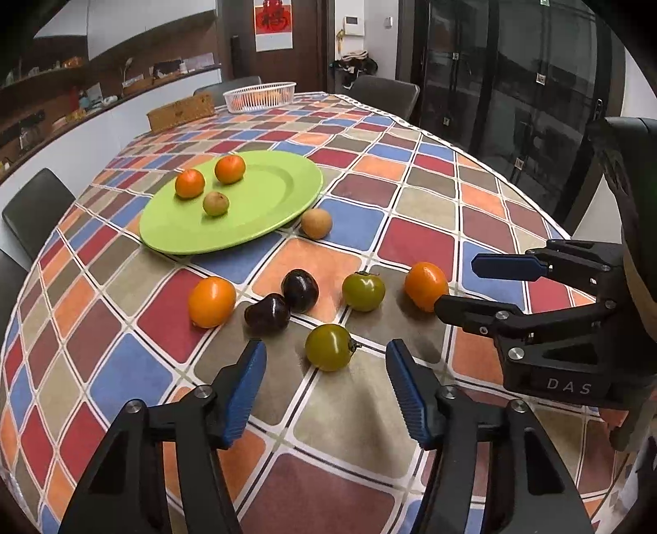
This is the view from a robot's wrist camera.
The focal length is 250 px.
Thinking about the small brown fruit seen at 216,203, would the brown box seen at 181,111 need to go farther away from the camera or closer to the camera to end up in the same spot?
closer

Toward the brown box seen at 181,111, does the small brown fruit seen at 216,203 need to move up or down in the image?
up

Does the tan fruit seen at 316,223 have a width below 0.01 m? Write 1 for yes and 0 for no.
0

Imagine someone sliding the tan fruit seen at 316,223 over to the small brown fruit seen at 216,203. Right or left, in the image?
left

